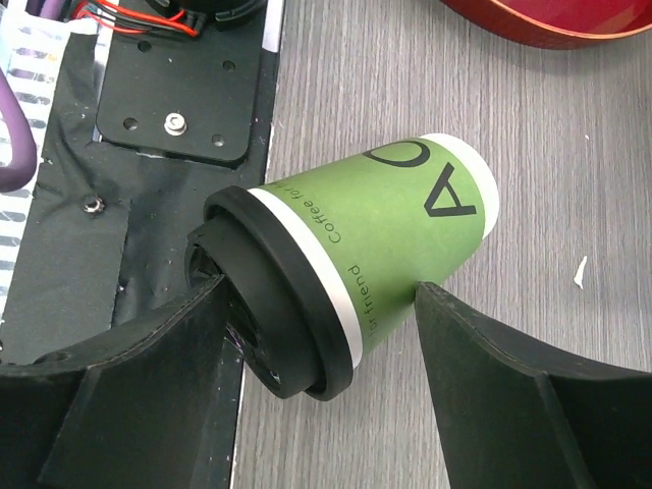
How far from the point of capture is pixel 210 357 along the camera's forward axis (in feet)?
0.42

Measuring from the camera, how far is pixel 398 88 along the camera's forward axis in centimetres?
23.8

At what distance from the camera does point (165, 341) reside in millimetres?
94

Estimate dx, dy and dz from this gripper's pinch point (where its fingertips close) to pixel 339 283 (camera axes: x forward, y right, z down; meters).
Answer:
(-0.027, 0.007, -0.006)

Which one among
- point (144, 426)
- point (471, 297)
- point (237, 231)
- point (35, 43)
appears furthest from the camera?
point (471, 297)

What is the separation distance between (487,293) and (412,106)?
0.12 m

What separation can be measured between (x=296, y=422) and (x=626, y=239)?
250 mm

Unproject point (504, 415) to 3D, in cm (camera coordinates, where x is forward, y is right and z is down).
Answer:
(7.6, 3.4, 3.3)

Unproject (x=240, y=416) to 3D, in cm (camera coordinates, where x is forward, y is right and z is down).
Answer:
(18.9, -4.1, 8.2)

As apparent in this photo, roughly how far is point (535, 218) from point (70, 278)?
26.0cm

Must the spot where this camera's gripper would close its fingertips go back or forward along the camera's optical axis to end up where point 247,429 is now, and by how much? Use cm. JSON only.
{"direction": "forward", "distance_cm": 4.0}

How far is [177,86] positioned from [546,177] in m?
0.23

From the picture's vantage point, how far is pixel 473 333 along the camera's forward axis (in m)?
0.09

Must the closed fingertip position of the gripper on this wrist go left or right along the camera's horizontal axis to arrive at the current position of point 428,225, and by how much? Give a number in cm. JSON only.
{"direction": "right", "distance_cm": 4.0}

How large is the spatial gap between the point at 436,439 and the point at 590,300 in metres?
0.14

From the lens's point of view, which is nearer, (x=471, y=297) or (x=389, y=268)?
(x=389, y=268)

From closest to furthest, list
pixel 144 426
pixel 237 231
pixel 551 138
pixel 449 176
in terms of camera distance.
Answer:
pixel 144 426 → pixel 237 231 → pixel 449 176 → pixel 551 138

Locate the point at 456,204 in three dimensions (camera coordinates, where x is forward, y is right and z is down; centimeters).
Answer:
(15.7, 5.1, -1.6)

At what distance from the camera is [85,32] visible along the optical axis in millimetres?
188

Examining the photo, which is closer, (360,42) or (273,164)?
(273,164)

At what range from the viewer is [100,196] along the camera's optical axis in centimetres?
18.2

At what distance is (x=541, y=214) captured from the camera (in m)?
0.26

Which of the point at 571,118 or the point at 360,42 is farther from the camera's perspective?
the point at 571,118

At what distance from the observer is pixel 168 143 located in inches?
7.49

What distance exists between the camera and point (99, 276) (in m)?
0.18

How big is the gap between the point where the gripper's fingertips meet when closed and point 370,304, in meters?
0.03

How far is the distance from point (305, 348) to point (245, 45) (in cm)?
16.5
